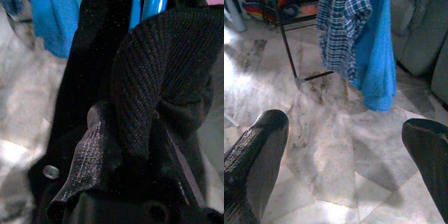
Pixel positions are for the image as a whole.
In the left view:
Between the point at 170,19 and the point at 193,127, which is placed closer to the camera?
the point at 170,19

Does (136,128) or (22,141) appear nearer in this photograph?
(136,128)

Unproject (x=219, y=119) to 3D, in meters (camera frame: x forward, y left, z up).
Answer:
(0.573, -0.322, -0.023)

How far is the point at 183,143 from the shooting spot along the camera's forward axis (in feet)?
0.349

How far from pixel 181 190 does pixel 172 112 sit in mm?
49

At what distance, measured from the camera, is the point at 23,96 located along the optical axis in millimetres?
780

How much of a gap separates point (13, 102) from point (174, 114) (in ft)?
2.621

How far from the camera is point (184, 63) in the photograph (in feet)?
0.251

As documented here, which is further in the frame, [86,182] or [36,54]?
[36,54]

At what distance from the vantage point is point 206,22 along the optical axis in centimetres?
6.9

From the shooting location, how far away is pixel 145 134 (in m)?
0.062

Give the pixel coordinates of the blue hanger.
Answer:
(150, 9)

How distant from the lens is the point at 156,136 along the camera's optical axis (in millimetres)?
65

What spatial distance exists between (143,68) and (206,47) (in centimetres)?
3.5

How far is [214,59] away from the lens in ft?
0.276

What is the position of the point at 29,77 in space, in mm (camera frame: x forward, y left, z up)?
(823, 372, 154)

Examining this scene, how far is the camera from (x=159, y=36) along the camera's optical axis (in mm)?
61

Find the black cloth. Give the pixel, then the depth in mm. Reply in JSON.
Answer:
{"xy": [142, 106], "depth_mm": 61}
